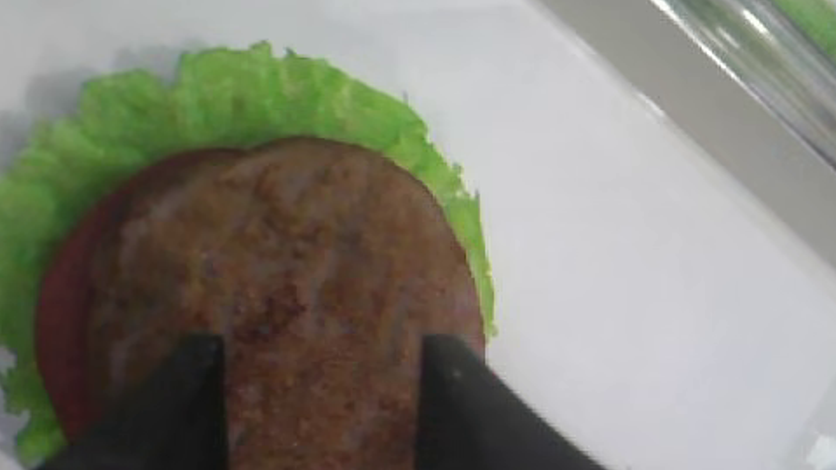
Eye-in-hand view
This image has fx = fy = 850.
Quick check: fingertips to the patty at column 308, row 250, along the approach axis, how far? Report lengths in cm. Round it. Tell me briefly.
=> Around 4 cm to go.
